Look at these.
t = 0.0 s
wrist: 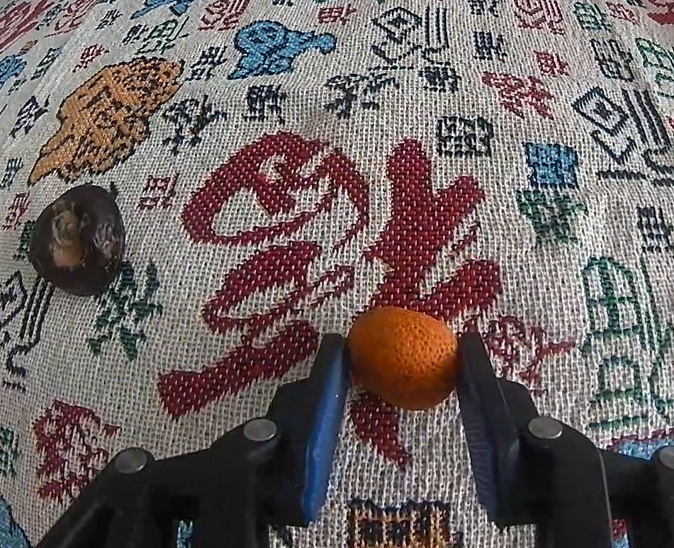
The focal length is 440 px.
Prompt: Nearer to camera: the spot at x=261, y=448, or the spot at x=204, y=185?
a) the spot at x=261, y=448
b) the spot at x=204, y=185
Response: a) the spot at x=261, y=448

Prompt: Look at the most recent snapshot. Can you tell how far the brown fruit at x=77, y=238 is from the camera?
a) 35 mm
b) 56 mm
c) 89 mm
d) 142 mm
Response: d) 142 mm

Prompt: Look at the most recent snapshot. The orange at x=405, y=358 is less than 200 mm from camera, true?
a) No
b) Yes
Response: b) Yes

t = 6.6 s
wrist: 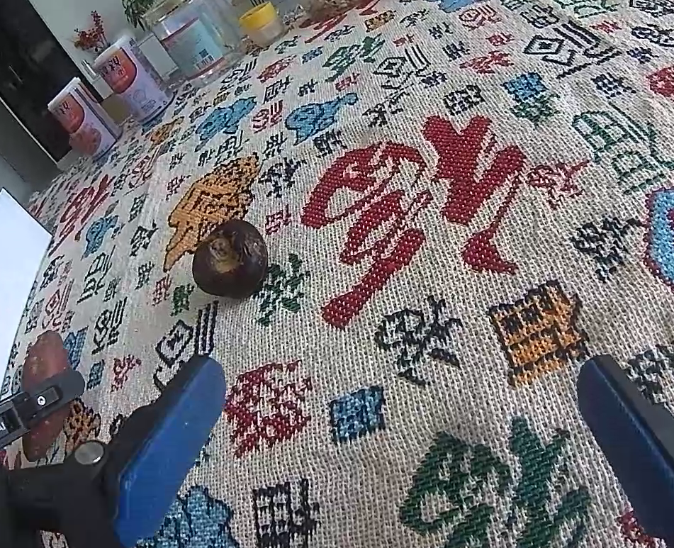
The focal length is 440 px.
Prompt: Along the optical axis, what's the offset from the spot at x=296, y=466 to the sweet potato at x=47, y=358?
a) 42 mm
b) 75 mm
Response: b) 75 mm

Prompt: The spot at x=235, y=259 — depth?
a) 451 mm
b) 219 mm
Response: b) 219 mm

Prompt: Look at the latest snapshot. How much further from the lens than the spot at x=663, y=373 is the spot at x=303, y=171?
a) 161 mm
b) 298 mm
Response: a) 161 mm

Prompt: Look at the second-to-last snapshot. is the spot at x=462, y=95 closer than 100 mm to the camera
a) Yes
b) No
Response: b) No

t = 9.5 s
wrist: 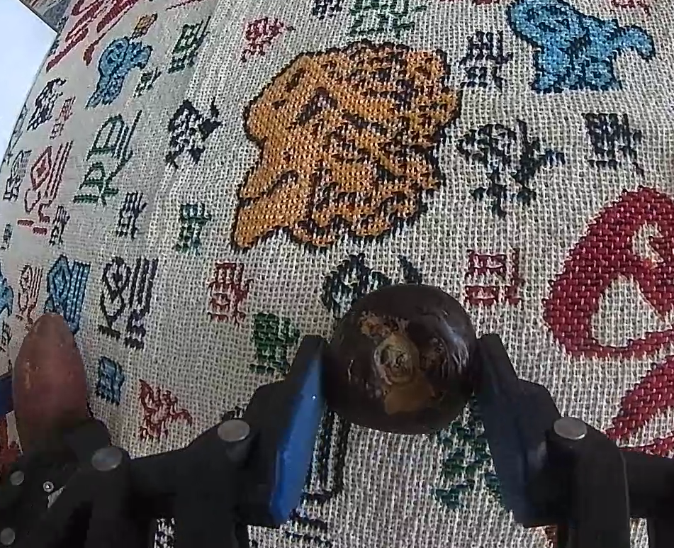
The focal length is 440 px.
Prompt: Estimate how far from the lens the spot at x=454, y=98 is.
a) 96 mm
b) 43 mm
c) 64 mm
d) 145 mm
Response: d) 145 mm

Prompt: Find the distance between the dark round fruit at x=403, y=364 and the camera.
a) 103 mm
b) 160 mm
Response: a) 103 mm

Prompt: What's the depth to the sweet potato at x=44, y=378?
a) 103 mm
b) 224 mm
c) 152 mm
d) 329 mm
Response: c) 152 mm

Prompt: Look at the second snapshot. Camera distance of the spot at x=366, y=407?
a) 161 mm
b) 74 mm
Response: a) 161 mm

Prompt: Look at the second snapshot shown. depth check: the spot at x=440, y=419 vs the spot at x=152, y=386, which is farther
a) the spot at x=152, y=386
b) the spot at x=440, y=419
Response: a) the spot at x=152, y=386

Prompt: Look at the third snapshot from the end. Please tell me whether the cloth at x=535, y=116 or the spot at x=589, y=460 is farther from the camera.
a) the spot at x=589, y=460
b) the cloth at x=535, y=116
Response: b) the cloth at x=535, y=116

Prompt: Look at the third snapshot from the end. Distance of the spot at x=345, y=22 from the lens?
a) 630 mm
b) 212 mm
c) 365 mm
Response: b) 212 mm

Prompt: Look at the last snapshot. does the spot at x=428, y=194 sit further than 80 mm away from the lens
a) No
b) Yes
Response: b) Yes

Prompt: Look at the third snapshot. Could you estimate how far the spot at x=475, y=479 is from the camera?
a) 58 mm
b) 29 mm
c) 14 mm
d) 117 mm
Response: d) 117 mm

